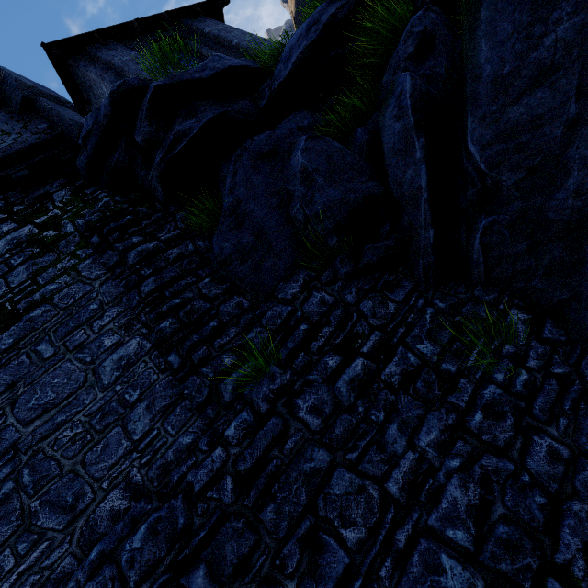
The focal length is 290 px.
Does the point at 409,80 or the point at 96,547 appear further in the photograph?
the point at 409,80

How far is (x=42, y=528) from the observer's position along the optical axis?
3.31 metres

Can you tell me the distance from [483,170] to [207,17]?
13.1 metres

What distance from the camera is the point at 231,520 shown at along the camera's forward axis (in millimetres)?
3111

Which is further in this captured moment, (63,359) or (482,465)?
(63,359)

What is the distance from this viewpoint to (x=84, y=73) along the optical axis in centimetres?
952

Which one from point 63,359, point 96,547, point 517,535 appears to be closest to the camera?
point 517,535

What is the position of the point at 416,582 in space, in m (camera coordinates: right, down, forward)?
(1.13, 2.65, 2.70)

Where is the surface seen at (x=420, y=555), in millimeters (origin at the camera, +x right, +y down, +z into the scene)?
(1209, 2502, 2814)

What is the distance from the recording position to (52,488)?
3.52 metres

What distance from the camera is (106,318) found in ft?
15.6

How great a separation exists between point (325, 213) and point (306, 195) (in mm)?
464

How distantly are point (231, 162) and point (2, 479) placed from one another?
221 inches

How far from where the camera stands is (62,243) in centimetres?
556

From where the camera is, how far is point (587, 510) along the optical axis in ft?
9.28

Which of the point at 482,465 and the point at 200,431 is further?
the point at 200,431

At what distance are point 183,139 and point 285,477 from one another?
5.71 m

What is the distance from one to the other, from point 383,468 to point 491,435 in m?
1.24

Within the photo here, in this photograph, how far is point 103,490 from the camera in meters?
3.52

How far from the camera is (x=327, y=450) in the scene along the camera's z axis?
11.1ft

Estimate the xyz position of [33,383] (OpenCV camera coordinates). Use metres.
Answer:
(-3.69, 1.27, 4.16)

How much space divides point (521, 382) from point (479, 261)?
67.0 inches

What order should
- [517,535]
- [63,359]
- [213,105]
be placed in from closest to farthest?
[517,535] < [63,359] < [213,105]
